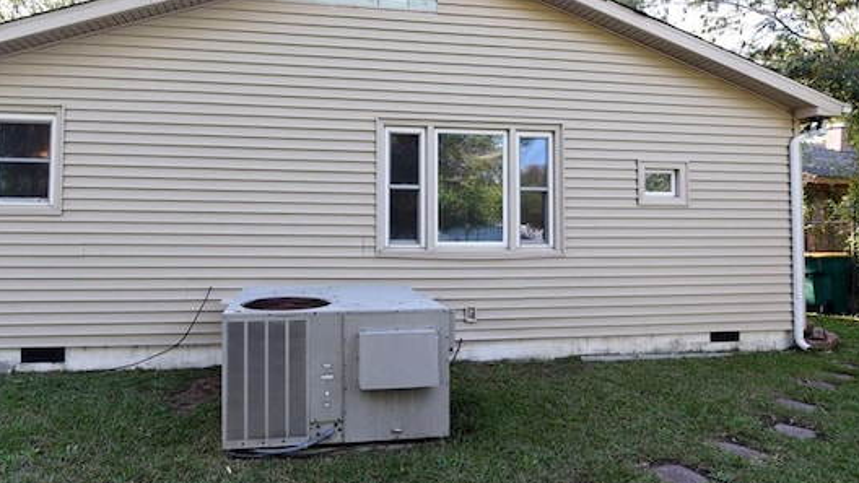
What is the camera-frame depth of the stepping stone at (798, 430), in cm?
346.1
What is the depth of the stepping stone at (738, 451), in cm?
314.6
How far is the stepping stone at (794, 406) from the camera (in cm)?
396.1
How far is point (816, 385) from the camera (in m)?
4.488
